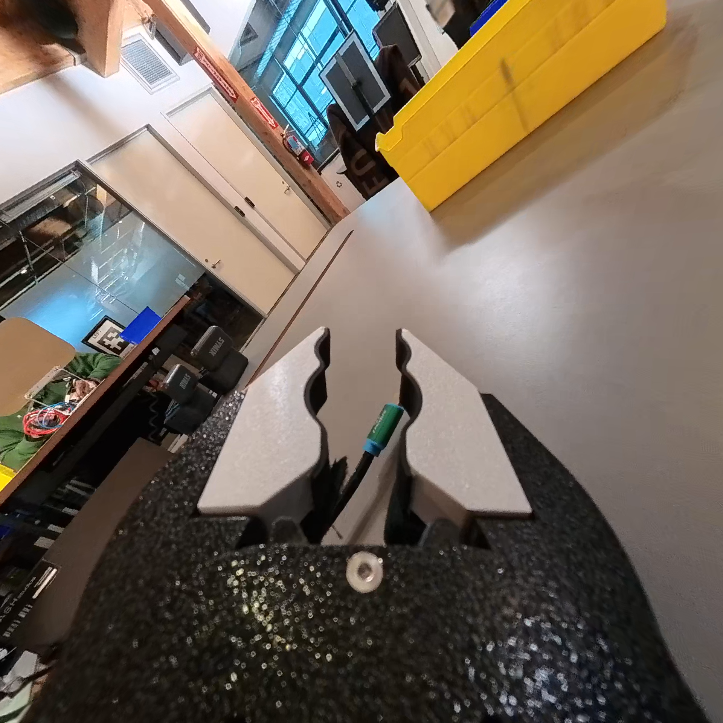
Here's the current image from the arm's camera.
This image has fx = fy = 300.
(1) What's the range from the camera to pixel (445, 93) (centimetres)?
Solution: ~31.6 centimetres
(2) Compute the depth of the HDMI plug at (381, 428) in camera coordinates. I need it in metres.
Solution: ~0.181 metres
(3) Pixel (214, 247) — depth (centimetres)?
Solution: ~397.6 centimetres
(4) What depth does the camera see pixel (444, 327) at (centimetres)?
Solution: ~23.5 centimetres
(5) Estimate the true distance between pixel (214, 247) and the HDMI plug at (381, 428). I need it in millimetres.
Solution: ~4525 millimetres
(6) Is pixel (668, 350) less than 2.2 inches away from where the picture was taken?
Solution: no
